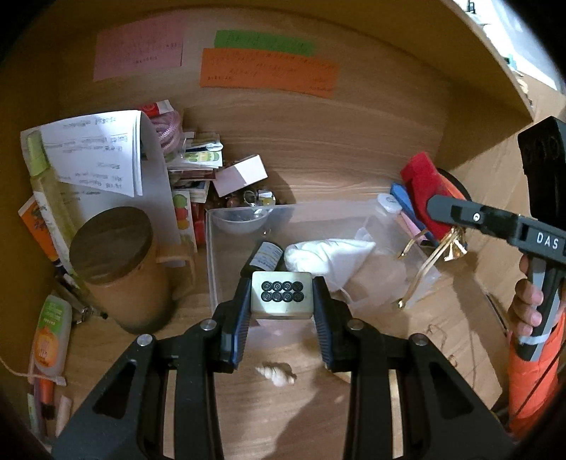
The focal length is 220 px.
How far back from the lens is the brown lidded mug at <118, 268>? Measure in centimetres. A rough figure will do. Roughly 13cm from the viewpoint.
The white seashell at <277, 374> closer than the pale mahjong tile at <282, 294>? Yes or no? no
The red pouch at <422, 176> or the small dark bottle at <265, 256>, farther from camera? That would be the small dark bottle.
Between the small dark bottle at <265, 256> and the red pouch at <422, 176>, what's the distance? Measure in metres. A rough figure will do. I'd say 0.19m.
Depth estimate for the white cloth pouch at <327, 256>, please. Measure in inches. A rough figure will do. I'd say 9in.
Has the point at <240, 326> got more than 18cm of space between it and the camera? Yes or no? no
